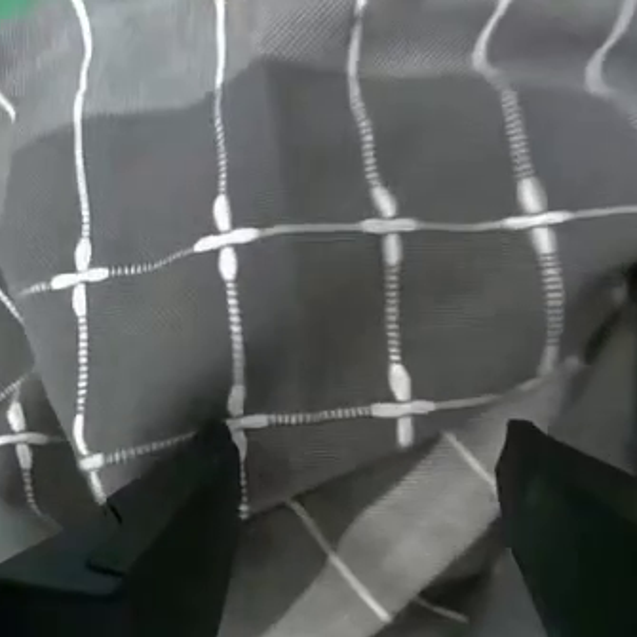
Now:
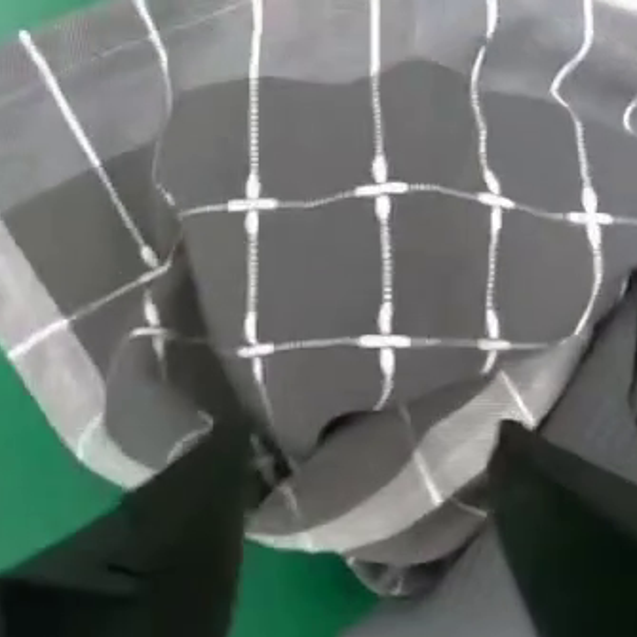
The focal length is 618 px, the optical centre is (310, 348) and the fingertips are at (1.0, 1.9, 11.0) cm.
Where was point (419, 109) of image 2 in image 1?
[271, 123]
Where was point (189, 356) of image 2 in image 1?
[55, 463]
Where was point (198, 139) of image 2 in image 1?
[25, 206]
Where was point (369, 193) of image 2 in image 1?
[211, 246]
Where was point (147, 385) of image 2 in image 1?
[6, 505]
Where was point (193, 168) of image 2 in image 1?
[22, 241]
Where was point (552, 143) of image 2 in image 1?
[470, 133]
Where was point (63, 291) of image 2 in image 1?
out of view
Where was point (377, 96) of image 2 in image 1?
[219, 116]
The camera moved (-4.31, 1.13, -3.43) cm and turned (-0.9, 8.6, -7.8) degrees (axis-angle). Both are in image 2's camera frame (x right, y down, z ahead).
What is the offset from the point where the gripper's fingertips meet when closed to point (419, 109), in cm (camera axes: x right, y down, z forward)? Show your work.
Same point in image 1: (271, 123)
Lens distortion: small
Corrected for the turn = (271, 123) rotated by (0.9, -8.6, 7.8) degrees = (209, 98)
Parallax in x = 209 - 419 = -210 px
Pixels from centre = 209 - 310 = -101 px
Depth = (focal length × move right - pixels from centre × move ahead) / parallax = (618 × (-4.31) - (-101) × (-3.43)) / (-210) = (-2663.58 - 346.43) / (-210) = -3010.01 / (-210) = 14.3 cm
Right of the camera = (x - centre x) × depth / focal length = (419 - 310) × 14.3 / 618 = 2.5 cm
Down from the camera = (y - centre y) × depth / focal length = (109 - 348) × 14.3 / 618 = -5.5 cm
From the fingertips = (right, down, depth) - fingertips = (2.5, -5.5, 14.3) - (1.0, 1.9, 11.0) = (1.5, -7.4, 3.3) cm
Between the fingers? no
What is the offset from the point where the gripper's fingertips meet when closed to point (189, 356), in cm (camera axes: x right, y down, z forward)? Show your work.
Same point in image 1: (55, 463)
Lens distortion: small
Corrected for the turn = (55, 463) rotated by (0.9, -8.6, 7.8) degrees = (-75, 417)
Parallax in x = -75 - 189 = -264 px
Pixels from centre = -75 - 310 = -385 px
Depth = (focal length × move right - pixels from centre × move ahead) / parallax = (618 × (-4.31) - (-385) × (-3.43)) / (-264) = (-2663.58 - 1320.55) / (-264) = -3984.13 / (-264) = 15.1 cm
Right of the camera = (x - centre x) × depth / focal length = (189 - 310) × 15.1 / 618 = -3.0 cm
Down from the camera = (y - centre y) × depth / focal length = (356 - 348) × 15.1 / 618 = 0.2 cm
From the fingertips = (right, down, depth) - fingertips = (-3.0, 0.2, 15.1) - (1.0, 1.9, 11.0) = (-4.0, -1.7, 4.1) cm
Between the fingers? no
